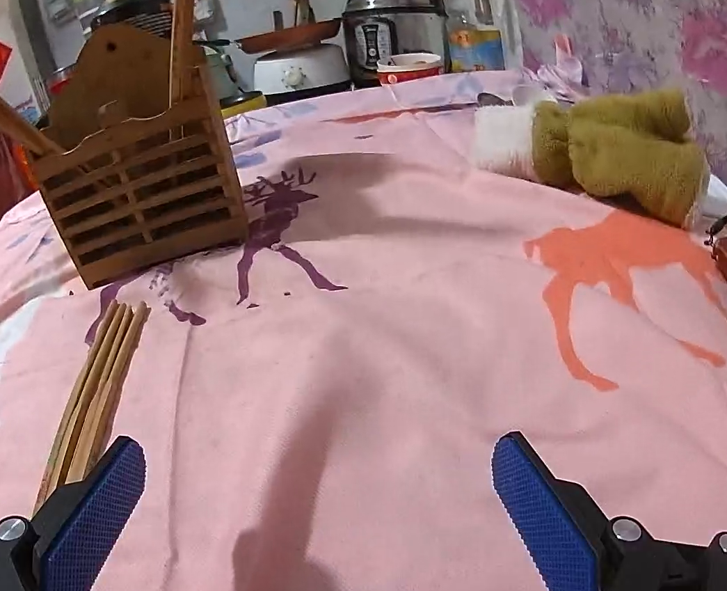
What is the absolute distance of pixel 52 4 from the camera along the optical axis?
5.260 ft

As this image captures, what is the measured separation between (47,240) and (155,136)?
28.5cm

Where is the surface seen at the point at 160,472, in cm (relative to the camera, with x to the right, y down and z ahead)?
(-8.3, 7.3, 15.2)

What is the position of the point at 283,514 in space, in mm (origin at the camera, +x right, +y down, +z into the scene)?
(-26, 75, 132)

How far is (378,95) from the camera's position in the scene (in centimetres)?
62.6

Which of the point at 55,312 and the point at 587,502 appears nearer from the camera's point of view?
the point at 587,502

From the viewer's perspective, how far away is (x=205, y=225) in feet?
0.96

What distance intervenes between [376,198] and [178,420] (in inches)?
8.57

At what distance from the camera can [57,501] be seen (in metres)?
0.07

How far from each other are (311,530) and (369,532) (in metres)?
0.02

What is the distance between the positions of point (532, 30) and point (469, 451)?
73.2 cm

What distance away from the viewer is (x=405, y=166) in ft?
1.15

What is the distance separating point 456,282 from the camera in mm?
225

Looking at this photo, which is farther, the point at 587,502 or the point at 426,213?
the point at 426,213

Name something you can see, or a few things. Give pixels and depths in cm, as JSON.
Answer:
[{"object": "olive plush cloth", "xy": [618, 151], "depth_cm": 24.0}, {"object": "slatted wooden utensil holder", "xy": [145, 186], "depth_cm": 26.6}]

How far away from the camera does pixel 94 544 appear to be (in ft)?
0.22

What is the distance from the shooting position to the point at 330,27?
82.2 centimetres

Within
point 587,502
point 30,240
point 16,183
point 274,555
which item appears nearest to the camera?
point 587,502
